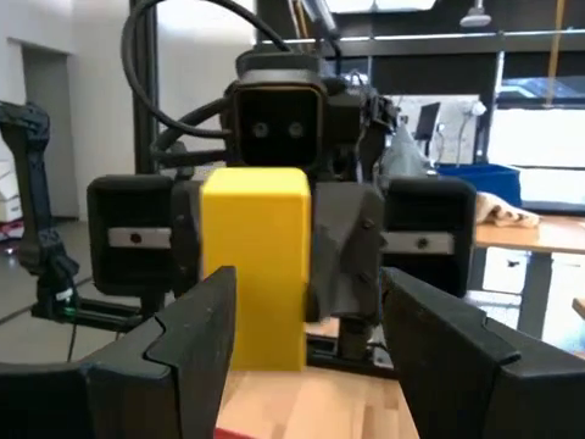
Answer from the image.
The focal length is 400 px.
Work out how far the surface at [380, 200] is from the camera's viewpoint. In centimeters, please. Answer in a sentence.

The z-distance from the camera to the surface at [380, 200] is 18.1 cm.

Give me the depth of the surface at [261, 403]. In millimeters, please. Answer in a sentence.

From the lens, the surface at [261, 403] is about 553 mm away.

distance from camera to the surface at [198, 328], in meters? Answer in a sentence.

The distance between the lens and the surface at [198, 328] is 0.070 m.

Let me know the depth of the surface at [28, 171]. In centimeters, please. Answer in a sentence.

The camera sees the surface at [28, 171] at a depth of 71.9 cm.

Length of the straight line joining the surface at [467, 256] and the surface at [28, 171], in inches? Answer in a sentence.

As the crow flies, the surface at [467, 256] to the surface at [28, 171] is 30.9 in.

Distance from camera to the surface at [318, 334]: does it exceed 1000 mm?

no

